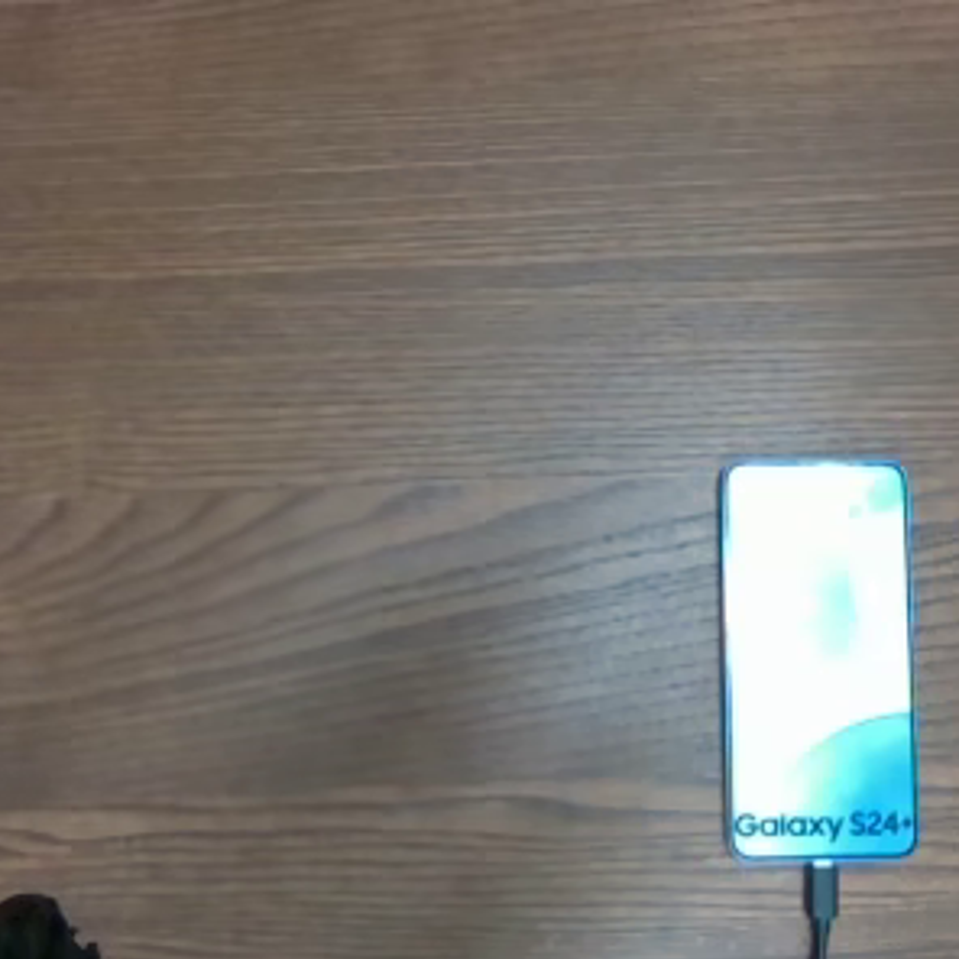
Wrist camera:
width of the phone, in millimeters? No need to be exact.
75 mm

what length is the phone
(in millimeters) No need to be exact.
154 mm

Camera distance of the phone, in millimeters? No need to be exact.
419 mm

